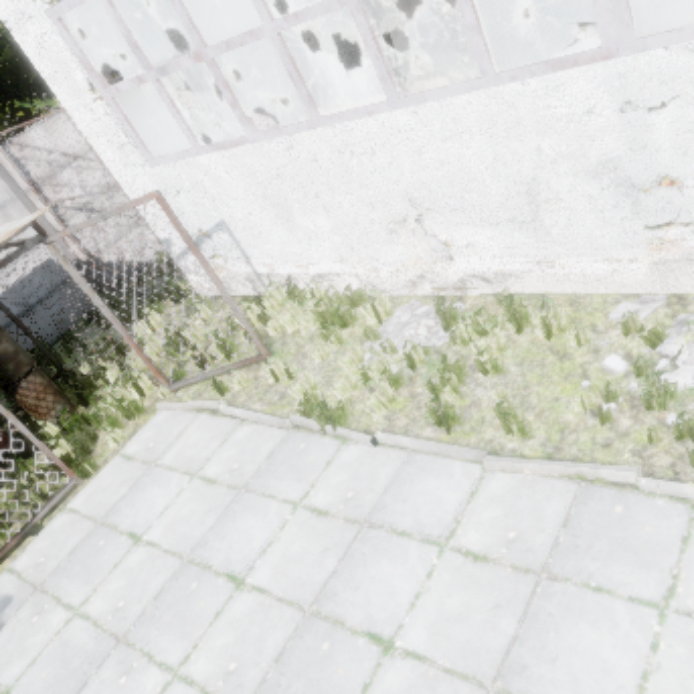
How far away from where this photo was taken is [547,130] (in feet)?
22.0

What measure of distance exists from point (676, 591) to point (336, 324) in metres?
6.26

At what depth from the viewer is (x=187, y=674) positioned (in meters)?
6.15

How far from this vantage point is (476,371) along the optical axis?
7.64m

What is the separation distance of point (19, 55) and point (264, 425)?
1090cm

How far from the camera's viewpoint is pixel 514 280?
8.36m

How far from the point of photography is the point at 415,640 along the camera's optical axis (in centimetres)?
528

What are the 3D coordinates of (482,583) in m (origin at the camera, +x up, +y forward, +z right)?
(-2.04, 5.38, 1.18)

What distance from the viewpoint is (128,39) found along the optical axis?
31.4 feet

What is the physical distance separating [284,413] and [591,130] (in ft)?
16.8

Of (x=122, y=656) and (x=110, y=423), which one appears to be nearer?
(x=122, y=656)

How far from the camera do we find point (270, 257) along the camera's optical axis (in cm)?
1121

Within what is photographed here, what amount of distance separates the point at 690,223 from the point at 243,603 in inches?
236

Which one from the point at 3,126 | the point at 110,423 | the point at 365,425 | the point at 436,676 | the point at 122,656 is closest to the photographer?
the point at 436,676

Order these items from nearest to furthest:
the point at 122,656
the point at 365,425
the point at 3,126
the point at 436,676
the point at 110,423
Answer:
1. the point at 436,676
2. the point at 122,656
3. the point at 365,425
4. the point at 110,423
5. the point at 3,126

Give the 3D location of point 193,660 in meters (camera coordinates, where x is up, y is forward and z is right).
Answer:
(-3.00, 6.25, -1.43)

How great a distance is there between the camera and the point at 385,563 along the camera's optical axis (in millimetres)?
6052

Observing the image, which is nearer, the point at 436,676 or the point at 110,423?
the point at 436,676

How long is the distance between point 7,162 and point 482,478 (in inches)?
497

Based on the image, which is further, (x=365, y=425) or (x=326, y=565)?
(x=365, y=425)

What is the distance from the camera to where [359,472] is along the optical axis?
7221 millimetres

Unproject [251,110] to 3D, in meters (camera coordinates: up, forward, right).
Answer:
(4.91, 14.05, -1.90)

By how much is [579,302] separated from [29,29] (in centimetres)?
920
